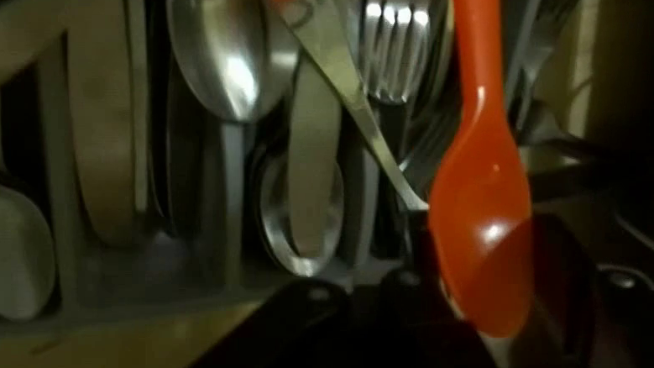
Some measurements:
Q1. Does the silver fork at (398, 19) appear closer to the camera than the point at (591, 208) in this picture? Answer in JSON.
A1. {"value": true}

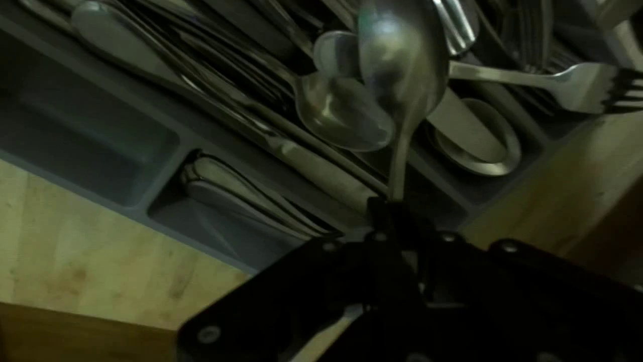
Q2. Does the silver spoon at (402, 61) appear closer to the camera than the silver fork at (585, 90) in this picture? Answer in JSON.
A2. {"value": true}

